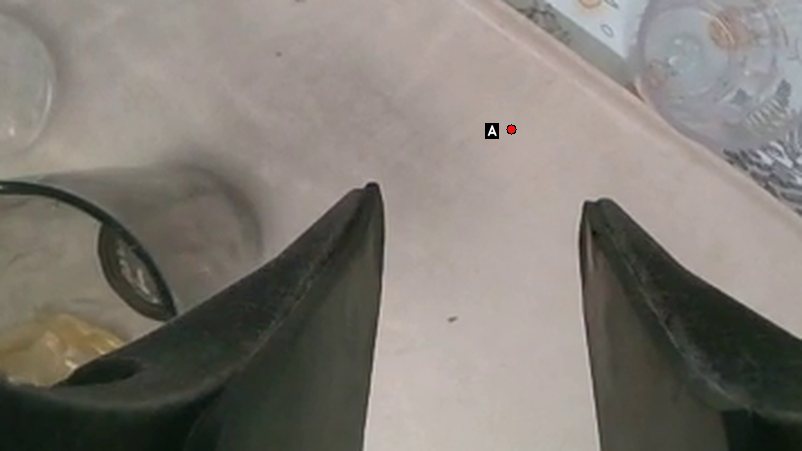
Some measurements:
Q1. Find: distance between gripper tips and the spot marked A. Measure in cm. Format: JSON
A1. {"estimate_cm": 19.8}

